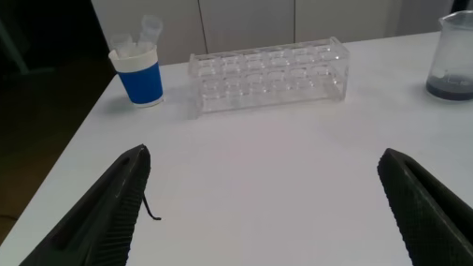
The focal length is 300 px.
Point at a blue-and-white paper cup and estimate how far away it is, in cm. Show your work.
Position in the image: (138, 70)
Opposite edges: (133, 56), (140, 107)
Apparent span = sqrt((140 - 133)^2 + (107 - 56)^2) = 51 px
Real span ≈ 8.6 cm
Distance = focal length * real span / apparent span = 300 * 8.6 / 51 = 50.6 cm
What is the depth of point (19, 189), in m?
1.635
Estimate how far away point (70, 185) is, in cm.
38.9
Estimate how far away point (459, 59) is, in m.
0.401
